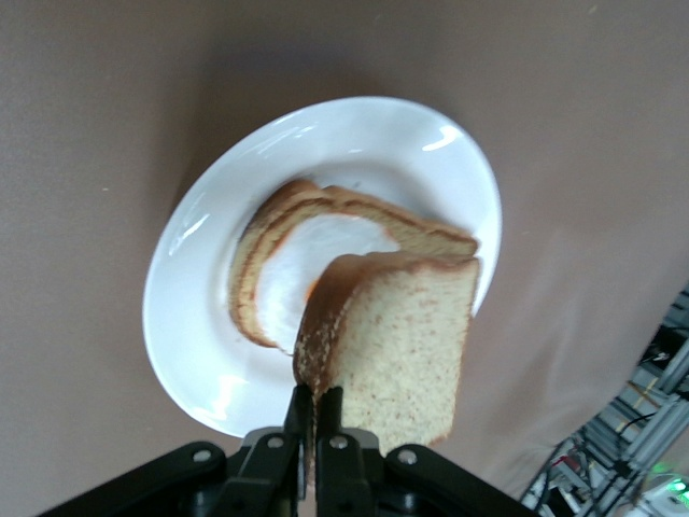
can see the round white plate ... Yep
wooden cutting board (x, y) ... No wooden cutting board visible
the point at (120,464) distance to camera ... 266 millimeters
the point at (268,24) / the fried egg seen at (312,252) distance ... 111 millimeters
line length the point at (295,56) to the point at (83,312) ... 169 millimeters
